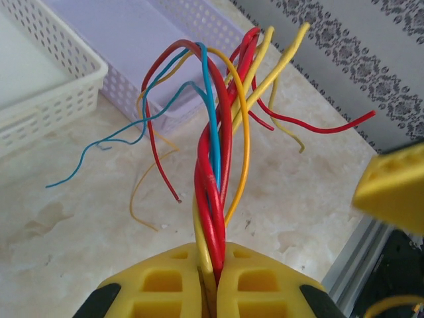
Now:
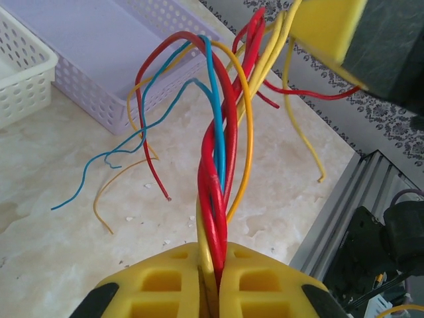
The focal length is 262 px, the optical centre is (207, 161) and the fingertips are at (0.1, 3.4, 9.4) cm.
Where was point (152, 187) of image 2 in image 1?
[186, 197]
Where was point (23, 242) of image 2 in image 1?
[67, 242]
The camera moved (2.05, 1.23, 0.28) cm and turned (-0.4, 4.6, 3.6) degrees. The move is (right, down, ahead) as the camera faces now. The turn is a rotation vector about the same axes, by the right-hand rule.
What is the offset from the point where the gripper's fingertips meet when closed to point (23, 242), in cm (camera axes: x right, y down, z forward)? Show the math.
Match in image 1: (67, 242)
Lens distortion: small
Without the rotation = (67, 242) rotated by (0.4, -4.6, -3.6) degrees = (45, 253)
Parallax in x = 45 - 23 = 22 px
Pixels from centre = 45 - 207 = -162 px
Depth = (focal length * move right - pixels from centre * move ahead) / parallax = (262 * 2.05 - (-162) * 0.28) / 22 = (537.1 - (-45.36)) / 22 = 582.46 / 22 = 26.5 cm
Right of the camera: about -18.9 cm
Down from the camera: about 8.4 cm
From the fingertips = (right, down, depth) - fingertips = (-18.9, 8.4, 26.5) - (0.1, 3.4, 9.4) = (-19.0, 5.0, 17.1) cm
Between the fingers? no
